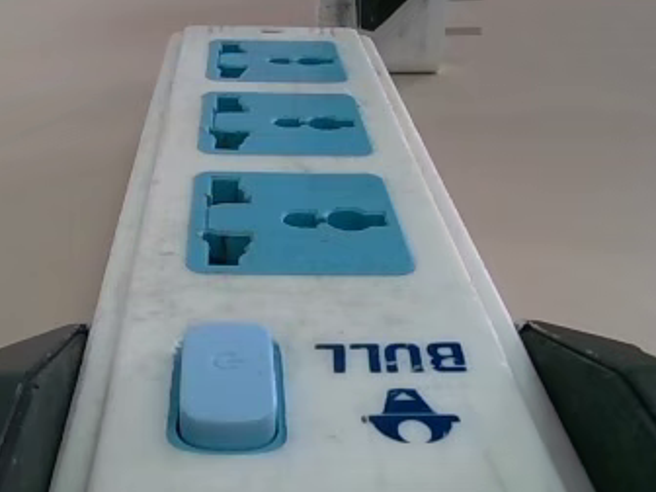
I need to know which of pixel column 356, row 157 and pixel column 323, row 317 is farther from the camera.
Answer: pixel column 356, row 157
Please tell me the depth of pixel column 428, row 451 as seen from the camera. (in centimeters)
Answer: 8.0
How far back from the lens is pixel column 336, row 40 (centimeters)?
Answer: 20.7
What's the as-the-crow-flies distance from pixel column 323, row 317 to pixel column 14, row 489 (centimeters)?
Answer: 4.5
